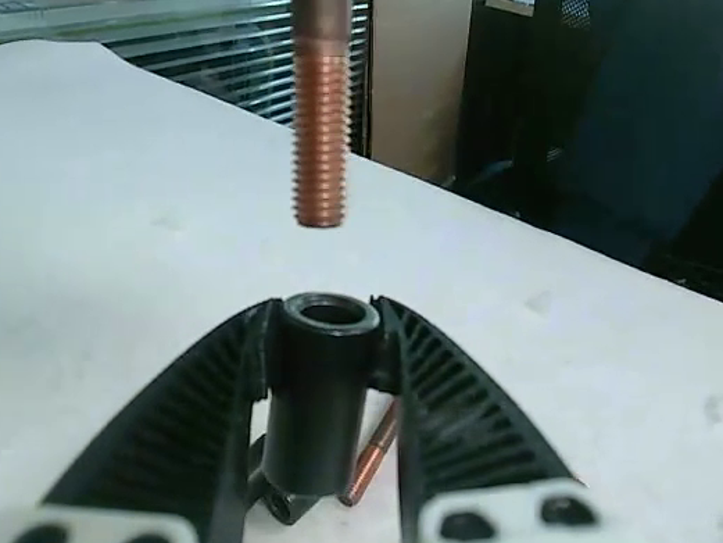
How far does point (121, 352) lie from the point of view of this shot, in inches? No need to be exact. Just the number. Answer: 13
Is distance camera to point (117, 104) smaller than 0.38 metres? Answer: No
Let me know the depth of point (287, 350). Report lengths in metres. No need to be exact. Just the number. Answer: 0.13
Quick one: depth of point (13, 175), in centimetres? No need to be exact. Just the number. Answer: 48
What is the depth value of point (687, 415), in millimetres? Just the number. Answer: 340
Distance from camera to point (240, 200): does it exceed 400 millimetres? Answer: Yes
